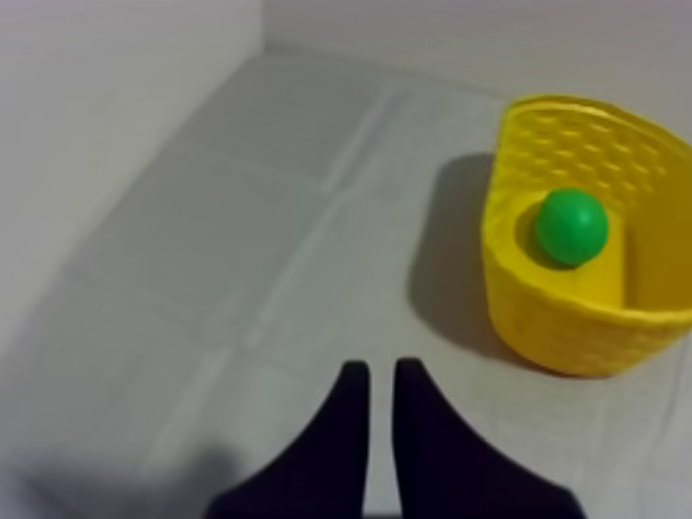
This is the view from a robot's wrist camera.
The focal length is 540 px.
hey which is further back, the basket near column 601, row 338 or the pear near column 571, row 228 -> The pear.
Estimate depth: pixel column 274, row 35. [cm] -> Approximately 66.8 cm.
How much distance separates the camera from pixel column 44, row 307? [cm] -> Approximately 43.6 cm.
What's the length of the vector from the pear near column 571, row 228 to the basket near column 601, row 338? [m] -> Approximately 0.133 m.
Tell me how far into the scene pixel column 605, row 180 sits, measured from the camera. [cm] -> Approximately 47.7 cm.
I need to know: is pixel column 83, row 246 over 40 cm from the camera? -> Yep.
